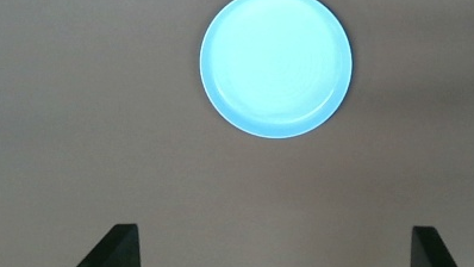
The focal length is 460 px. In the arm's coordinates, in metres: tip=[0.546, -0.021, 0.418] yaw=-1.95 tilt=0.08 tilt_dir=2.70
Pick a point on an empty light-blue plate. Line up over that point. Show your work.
Empty light-blue plate: at (278, 63)
Where the gripper would land: (297, 70)
Error right in the picture ~ -0.024 m
Error up in the picture ~ 0.009 m
Picture right, in the arm's axes = (cos(yaw), sin(yaw)) = (cos(-1.95), sin(-1.95)) = (-0.370, -0.929)
Picture up, in the arm's axes = (-sin(yaw), cos(yaw)) = (0.929, -0.370)
Move = error right * picture right + error up * picture up = -0.024 * (-0.370, -0.929) + 0.009 * (0.929, -0.370) = (0.017, 0.019) m
Target = tip + move = (0.546, -0.021) + (0.017, 0.019) = (0.563, -0.002) m
Length of the move = sqrt(0.017**2 + 0.019**2) = 0.025 m
Lined up already (within 0.02 m)? 0.025 >= 0.02, so no
